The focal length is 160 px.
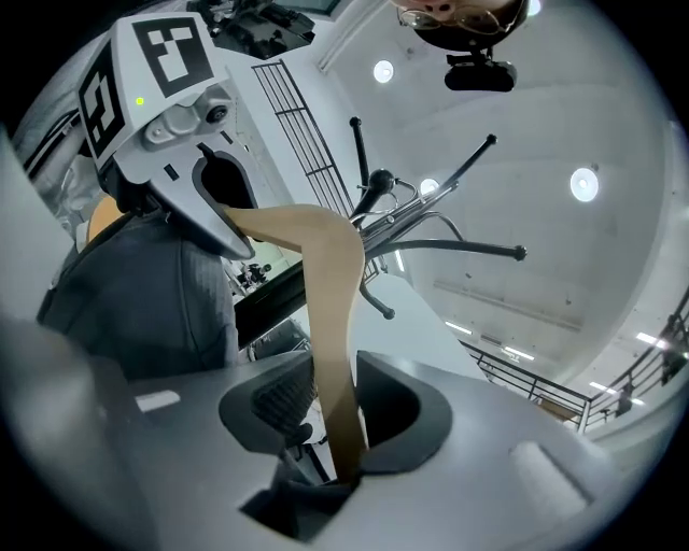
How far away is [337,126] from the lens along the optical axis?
10.500ft

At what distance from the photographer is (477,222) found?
337.9 cm

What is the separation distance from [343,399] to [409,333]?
2.85m

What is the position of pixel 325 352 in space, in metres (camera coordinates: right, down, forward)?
(-0.011, 0.052, 0.097)

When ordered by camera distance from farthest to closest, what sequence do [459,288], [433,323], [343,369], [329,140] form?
1. [459,288]
2. [329,140]
3. [433,323]
4. [343,369]

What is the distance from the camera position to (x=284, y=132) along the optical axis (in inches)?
109.52

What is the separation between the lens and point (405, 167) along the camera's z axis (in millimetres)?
3778

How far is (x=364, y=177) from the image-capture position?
0.25 metres

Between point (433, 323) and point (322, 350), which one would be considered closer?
point (322, 350)

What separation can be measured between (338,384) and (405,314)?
3.13 meters

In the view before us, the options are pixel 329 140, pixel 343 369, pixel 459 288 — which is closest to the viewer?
pixel 343 369

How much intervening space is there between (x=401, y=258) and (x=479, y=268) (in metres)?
2.35

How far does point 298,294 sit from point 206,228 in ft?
0.41

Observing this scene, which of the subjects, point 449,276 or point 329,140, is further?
point 449,276

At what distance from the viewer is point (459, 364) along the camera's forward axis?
1807 mm

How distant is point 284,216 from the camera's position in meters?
0.12

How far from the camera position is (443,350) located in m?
2.07

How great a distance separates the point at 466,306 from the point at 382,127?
595.4 centimetres

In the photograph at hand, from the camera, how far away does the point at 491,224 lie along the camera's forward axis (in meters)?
3.12

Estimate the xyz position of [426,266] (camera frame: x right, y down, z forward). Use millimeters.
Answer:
(2807, -184, 5120)

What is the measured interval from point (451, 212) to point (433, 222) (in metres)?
0.57

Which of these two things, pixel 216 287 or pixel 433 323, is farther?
pixel 433 323

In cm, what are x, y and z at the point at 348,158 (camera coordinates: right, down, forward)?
(11.9, -279.2, 353.9)
